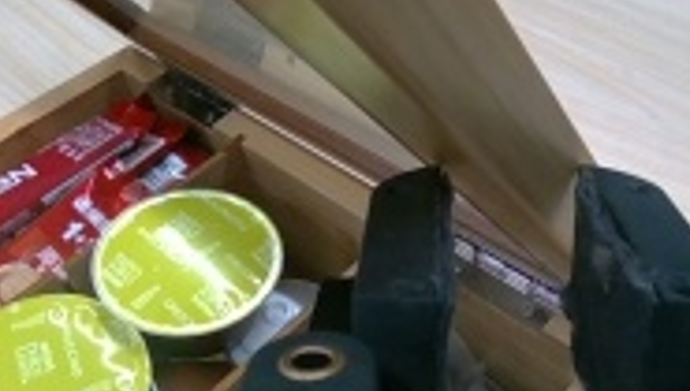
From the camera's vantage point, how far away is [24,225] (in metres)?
0.258

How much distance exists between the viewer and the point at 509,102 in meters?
0.095

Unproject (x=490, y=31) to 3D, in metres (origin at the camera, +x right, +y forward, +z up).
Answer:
(0.016, 0.089, 0.018)

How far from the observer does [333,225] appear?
0.252 m

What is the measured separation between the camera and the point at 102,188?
262 mm

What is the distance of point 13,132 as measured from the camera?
0.294 meters

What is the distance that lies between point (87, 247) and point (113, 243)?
0.012 m

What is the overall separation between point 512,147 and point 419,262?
0.028 meters

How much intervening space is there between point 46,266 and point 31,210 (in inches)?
0.86

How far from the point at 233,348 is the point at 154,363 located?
0.85 inches

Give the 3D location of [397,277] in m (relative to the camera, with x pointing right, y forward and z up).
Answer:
(0.005, 0.078, -0.008)

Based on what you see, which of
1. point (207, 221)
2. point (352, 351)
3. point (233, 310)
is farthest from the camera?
point (207, 221)

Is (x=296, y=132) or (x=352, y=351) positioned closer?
(x=352, y=351)

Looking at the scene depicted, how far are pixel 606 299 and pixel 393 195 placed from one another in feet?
0.091

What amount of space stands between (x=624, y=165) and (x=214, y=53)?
0.182m

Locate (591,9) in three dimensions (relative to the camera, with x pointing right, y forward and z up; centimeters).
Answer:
(13.5, 42.8, 10.2)

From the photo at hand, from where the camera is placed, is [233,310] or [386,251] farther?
[233,310]

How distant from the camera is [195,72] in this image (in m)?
0.291

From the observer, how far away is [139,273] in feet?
0.775

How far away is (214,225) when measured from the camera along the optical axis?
249mm

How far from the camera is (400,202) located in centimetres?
9.6

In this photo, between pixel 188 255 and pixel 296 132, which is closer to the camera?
pixel 188 255

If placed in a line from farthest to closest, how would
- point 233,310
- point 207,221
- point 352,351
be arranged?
1. point 207,221
2. point 233,310
3. point 352,351
